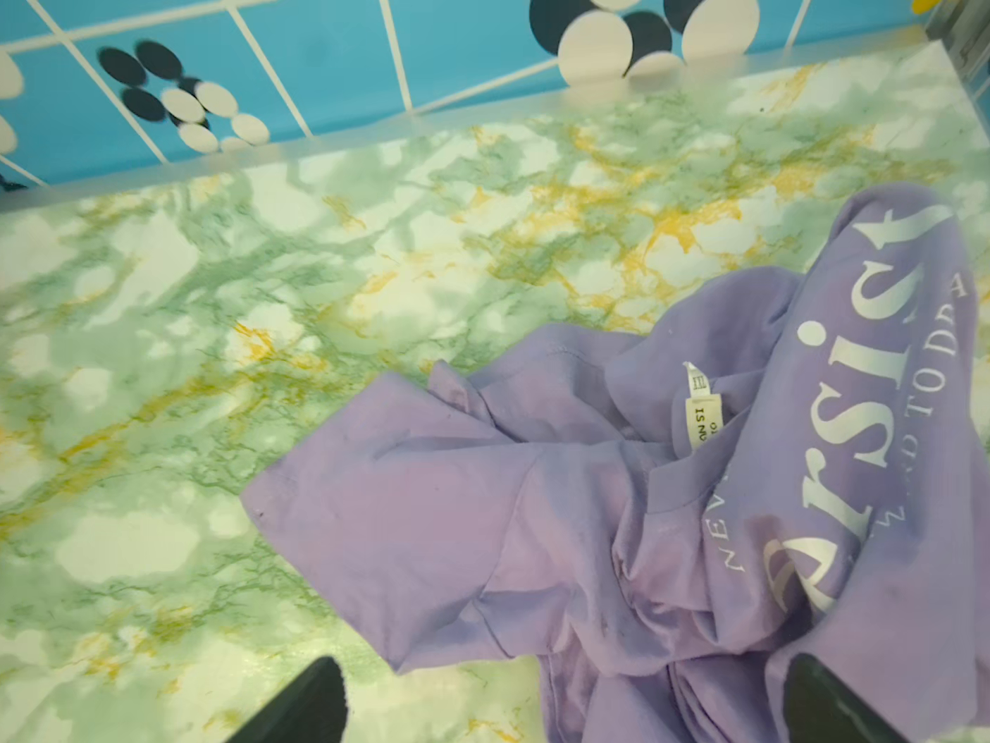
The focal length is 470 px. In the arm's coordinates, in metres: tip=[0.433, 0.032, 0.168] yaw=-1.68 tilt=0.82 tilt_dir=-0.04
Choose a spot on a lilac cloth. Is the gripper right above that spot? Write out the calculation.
Lilac cloth: at (502, 515)
Going straight down, the gripper lands at: (570, 633)
Offset right in the image ≈ -0.035 m
Offset up in the image ≈ 0.050 m
Image right, in the arm's axes = (cos(yaw), sin(yaw)) = (cos(-1.68), sin(-1.68)) = (-0.109, -0.994)
Image up, in the arm's axes = (-sin(yaw), cos(yaw)) = (0.994, -0.109)
Move = offset right * image right + offset up * image up = -0.035 * (-0.109, -0.994) + 0.050 * (0.994, -0.109) = (0.054, 0.029) m
Target = tip + move = (0.433, 0.032) + (0.054, 0.029) = (0.487, 0.061) m
Distance to move = sqrt(0.054^2 + 0.029^2) = 0.061 m
Lined up (within 0.02 m)? 0.061 >= 0.02, so no
